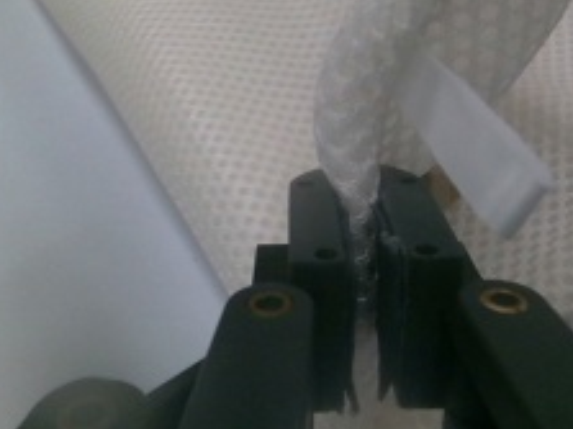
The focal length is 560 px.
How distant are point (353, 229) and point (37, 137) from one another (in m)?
0.165

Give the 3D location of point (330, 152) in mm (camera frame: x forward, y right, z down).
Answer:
(104, 8, -12)

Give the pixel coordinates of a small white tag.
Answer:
(471,150)

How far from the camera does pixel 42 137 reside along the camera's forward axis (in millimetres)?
218

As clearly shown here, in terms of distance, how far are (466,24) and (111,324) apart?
12.4cm

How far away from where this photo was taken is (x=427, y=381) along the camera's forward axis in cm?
7.9

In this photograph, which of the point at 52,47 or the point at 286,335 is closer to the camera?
the point at 286,335

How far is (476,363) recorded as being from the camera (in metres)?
0.065

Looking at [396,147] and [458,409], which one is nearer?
[458,409]

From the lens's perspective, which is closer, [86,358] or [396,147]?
[396,147]

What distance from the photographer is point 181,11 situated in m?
0.204

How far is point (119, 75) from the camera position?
0.643ft

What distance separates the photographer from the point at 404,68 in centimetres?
9.7

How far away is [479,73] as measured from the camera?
0.381 feet

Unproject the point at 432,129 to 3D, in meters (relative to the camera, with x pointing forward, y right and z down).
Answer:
(0.102, 0.027, -0.016)

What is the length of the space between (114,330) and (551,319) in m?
0.128

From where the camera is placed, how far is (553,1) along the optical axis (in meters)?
0.106

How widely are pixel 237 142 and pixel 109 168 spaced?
6.3 cm
